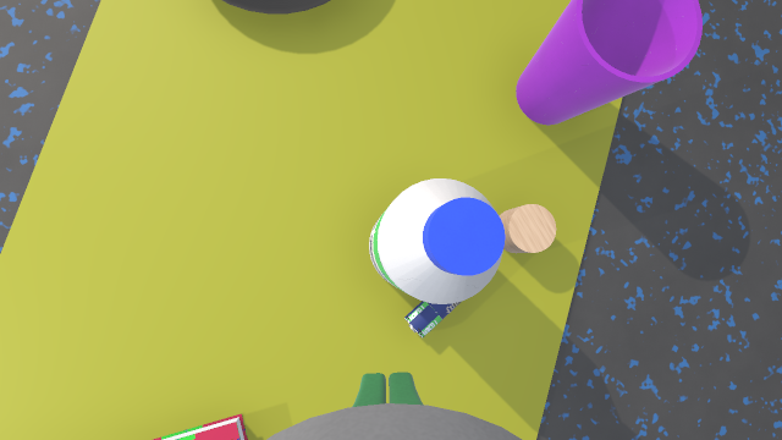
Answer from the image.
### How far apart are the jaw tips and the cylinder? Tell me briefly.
Something like 0.195 metres.

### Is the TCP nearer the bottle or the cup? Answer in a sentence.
The bottle is nearer.

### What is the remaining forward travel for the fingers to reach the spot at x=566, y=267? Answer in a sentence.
The spot at x=566, y=267 is 0.194 metres ahead.

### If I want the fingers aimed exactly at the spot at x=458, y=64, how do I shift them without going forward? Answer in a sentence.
The move is 0.056 metres to the right and 0.117 metres up.

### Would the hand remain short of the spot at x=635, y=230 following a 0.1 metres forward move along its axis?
yes

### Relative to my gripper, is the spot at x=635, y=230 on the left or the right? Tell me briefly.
Right.

